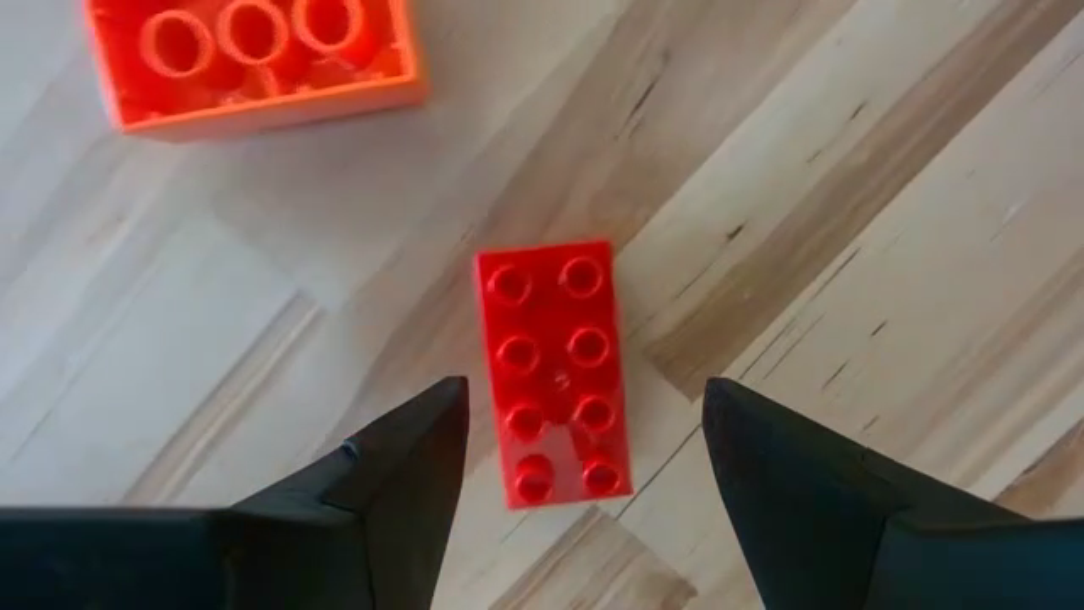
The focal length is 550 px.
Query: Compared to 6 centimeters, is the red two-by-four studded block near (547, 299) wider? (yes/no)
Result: No.
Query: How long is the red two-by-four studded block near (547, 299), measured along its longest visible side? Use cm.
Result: Approximately 6.1 centimeters.
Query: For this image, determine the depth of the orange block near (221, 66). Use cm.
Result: 11.5 centimeters.
